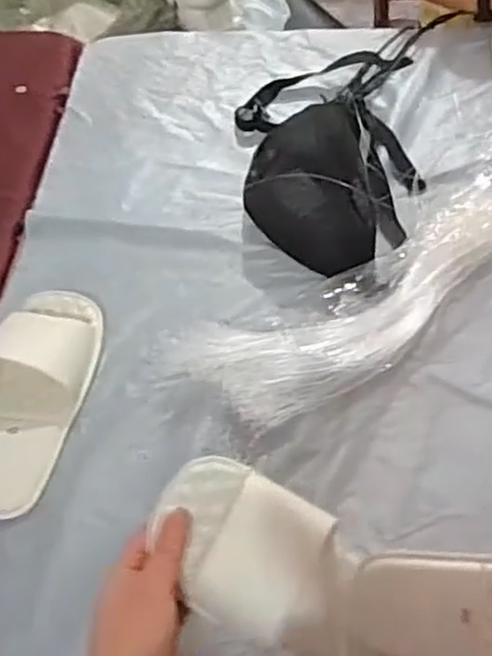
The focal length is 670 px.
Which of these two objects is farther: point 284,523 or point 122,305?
point 122,305

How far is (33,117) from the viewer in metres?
0.978

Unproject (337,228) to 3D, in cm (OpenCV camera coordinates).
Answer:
(10.1, -10.7, 71.4)

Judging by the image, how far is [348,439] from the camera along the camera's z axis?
24.57 inches

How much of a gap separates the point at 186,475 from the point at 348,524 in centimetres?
16.3

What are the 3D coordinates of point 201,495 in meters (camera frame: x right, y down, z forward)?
(-0.027, 0.118, 0.496)

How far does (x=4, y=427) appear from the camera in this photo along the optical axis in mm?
666

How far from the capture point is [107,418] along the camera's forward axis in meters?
0.671

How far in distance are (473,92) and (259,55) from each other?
1.065ft

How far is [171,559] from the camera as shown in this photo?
1.571ft

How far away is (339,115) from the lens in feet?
2.579

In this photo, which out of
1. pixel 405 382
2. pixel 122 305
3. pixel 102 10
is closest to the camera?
pixel 405 382

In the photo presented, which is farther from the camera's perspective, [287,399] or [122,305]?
[122,305]

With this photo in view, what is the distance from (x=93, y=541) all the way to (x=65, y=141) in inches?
21.69

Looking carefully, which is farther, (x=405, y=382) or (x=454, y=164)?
(x=454, y=164)

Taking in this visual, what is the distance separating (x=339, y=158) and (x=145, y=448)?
0.375 m

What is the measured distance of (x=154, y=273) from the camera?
77.4cm

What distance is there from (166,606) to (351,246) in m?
0.407

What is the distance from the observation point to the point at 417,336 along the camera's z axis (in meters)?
0.674

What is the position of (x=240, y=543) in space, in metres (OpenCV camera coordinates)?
(0.000, 0.141, 0.458)

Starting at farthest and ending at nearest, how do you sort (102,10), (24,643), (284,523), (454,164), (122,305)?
(102,10), (454,164), (122,305), (24,643), (284,523)

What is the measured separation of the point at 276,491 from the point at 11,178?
24.01 inches

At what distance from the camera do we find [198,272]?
76.7 centimetres
